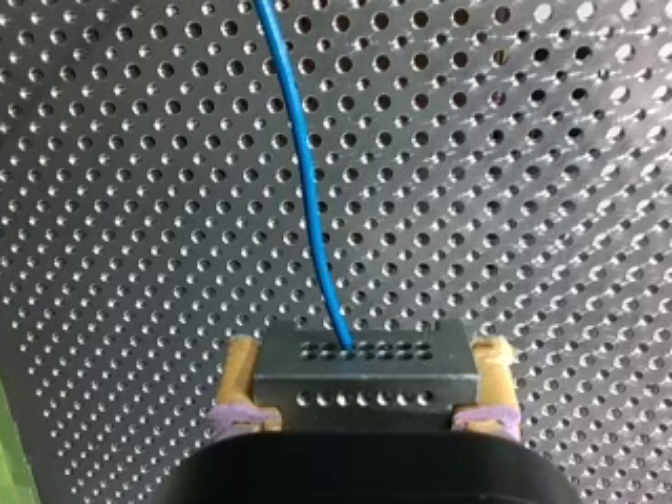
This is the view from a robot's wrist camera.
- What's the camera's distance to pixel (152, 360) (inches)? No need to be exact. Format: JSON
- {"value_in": 18}
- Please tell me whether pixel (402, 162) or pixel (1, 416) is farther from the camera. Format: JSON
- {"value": "pixel (1, 416)"}
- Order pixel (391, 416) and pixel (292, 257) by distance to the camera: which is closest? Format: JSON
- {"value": "pixel (391, 416)"}
